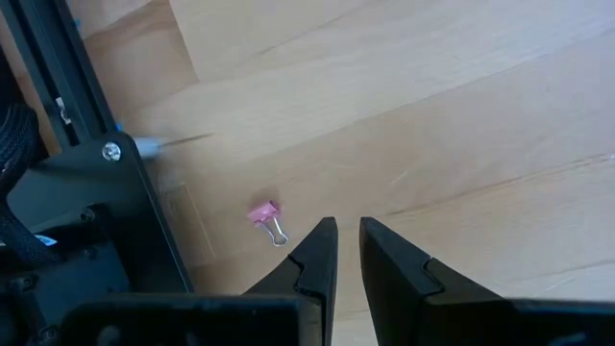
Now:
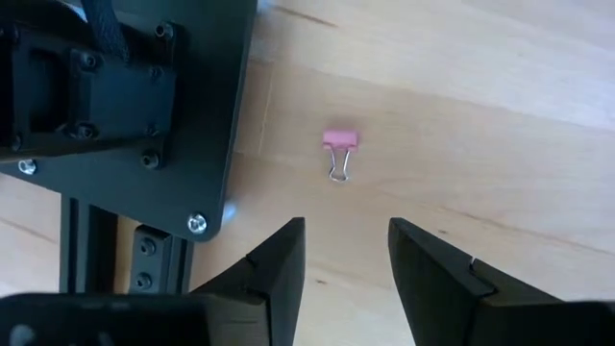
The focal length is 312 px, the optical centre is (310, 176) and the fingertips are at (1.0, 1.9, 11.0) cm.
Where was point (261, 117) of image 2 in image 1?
[200, 228]
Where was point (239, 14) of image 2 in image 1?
[133, 171]
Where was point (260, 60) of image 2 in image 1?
[174, 187]
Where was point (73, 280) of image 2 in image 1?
out of view
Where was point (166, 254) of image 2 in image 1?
out of view
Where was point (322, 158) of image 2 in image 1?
[261, 234]
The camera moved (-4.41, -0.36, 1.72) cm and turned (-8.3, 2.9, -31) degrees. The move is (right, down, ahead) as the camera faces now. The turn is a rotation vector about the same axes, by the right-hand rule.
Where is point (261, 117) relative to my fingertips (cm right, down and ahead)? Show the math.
Match in image 1: (200, 228)
Lens distortion: small
Without the rotation = (200, 228) rotated by (8.3, -2.9, 31) degrees = (183, 116)
Shift in x = 183 - 261 = -78 px
Pixels from centre = 183 - 310 = -127 px
Depth = (focal length · move right - pixels from centre · move ahead) / shift = (312 · (-4.41) - (-127) · 1.72) / (-78) = (-1375.92 - (-218.44)) / (-78) = -1157.48 / (-78) = 14.8 cm
Right of the camera = (x - centre x) · depth / focal length = (261 - 310) · 14.8 / 312 = -2.3 cm
Down from the camera = (y - centre y) · depth / focal length = (117 - 176) · 14.8 / 312 = -2.8 cm
From the fingertips = (right, down, depth) - fingertips = (-2.3, -2.8, 14.8) - (1.0, 1.9, 11.0) = (-3.3, -4.7, 3.8) cm
Would closing now pinch that exact spot? no
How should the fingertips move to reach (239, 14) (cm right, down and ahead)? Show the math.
Match in image 1: (133, 171)
Lens distortion: small
Without the rotation = (133, 171) rotated by (8.3, -2.9, 31) degrees = (148, 25)
Shift in x = 148 - 239 = -91 px
Pixels from centre = 148 - 310 = -162 px
Depth = (focal length · move right - pixels from centre · move ahead) / shift = (312 · (-4.41) - (-162) · 1.72) / (-91) = (-1375.92 - (-278.64)) / (-91) = -1097.28 / (-91) = 12.1 cm
Right of the camera = (x - centre x) · depth / focal length = (239 - 310) · 12.1 / 312 = -2.8 cm
Down from the camera = (y - centre y) · depth / focal length = (14 - 176) · 12.1 / 312 = -6.3 cm
From the fingertips = (right, down, depth) - fingertips = (-2.8, -6.3, 12.1) - (1.0, 1.9, 11.0) = (-3.8, -8.2, 1.1) cm
Would closing now pinch that exact spot? no
